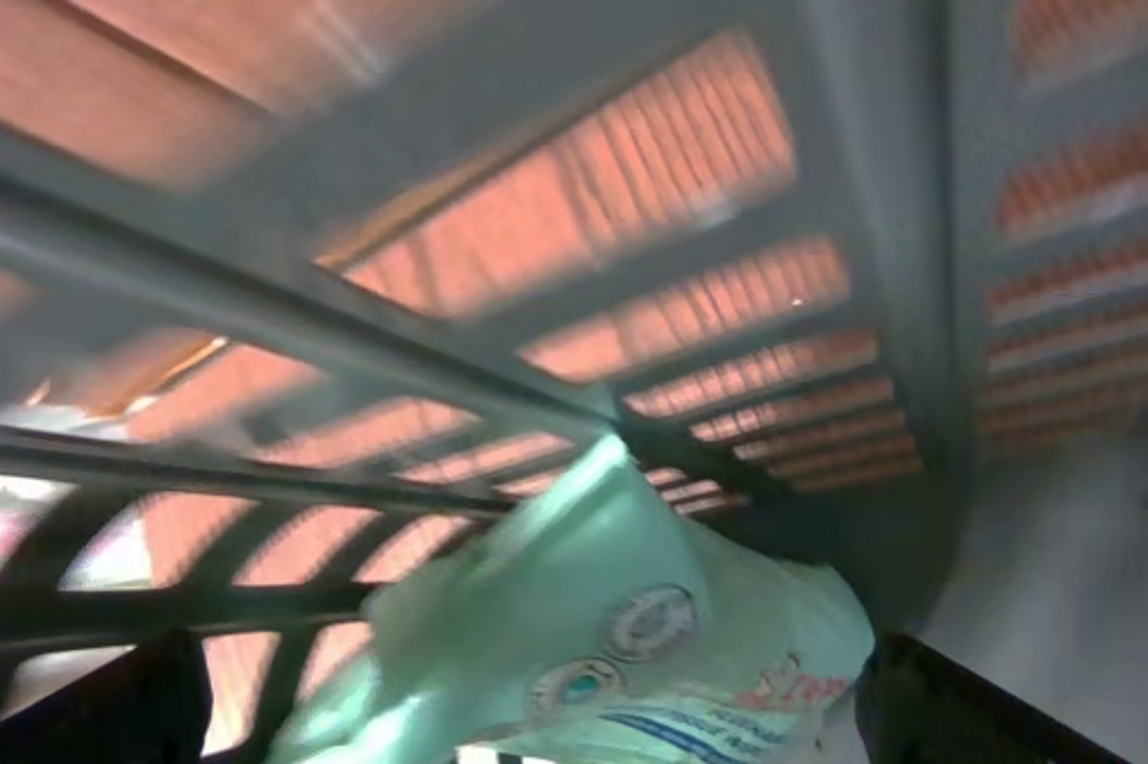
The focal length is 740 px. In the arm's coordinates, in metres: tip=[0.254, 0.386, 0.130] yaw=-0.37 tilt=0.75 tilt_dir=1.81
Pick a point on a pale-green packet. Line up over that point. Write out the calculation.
Pale-green packet: pixel (637, 649)
Where the gripper would land: (536, 666)
Gap right in the picture: about 0.011 m
Gap up in the picture: about 0.002 m
Picture right, in the arm's axes = (cos(yaw), sin(yaw)) = (cos(-0.37), sin(-0.37)) = (0.932, -0.362)
Picture up, in the arm's axes = (-sin(yaw), cos(yaw)) = (0.362, 0.932)
Move = gap right * picture right + gap up * picture up = 0.011 * (0.932, -0.362) + 0.002 * (0.362, 0.932) = (0.011, -0.002) m
New position = tip + move = (0.254, 0.386) + (0.011, -0.002) = (0.265, 0.384) m
Distance to move = sqrt(0.011^2 + (-0.002)^2) = 0.011 m
Already lined up (within 0.02 m)? 0.011 < 0.02, so yes
